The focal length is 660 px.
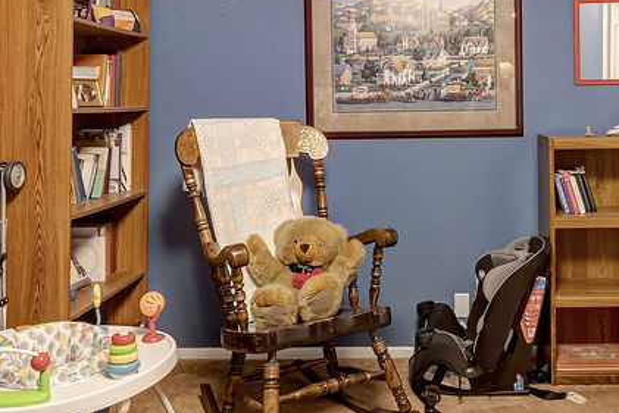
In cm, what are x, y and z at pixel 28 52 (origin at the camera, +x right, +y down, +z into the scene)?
(-103, -59, 258)

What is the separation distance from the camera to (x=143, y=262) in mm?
3366

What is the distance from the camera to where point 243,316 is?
2542 millimetres

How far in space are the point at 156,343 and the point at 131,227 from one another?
1.25 meters

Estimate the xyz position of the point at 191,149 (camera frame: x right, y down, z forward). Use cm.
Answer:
(-46, -25, 273)

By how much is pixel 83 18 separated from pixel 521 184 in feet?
7.11

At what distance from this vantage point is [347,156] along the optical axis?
3.30 m

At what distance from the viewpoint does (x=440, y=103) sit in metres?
3.18

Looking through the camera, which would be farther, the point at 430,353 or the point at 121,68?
the point at 121,68

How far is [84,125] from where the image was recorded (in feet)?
10.3

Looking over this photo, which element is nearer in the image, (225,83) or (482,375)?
(482,375)

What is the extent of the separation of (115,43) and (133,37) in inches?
6.0

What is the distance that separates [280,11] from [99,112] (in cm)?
99

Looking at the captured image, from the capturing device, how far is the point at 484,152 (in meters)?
3.20

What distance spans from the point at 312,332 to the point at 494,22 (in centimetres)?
173

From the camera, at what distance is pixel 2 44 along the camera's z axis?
2606 millimetres

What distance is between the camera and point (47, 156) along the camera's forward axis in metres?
2.59

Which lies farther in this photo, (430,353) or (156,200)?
(156,200)

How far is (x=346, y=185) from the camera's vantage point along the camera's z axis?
331 centimetres

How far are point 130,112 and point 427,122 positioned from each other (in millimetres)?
1421

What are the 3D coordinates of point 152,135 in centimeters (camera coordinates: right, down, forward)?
(-76, -37, 341)
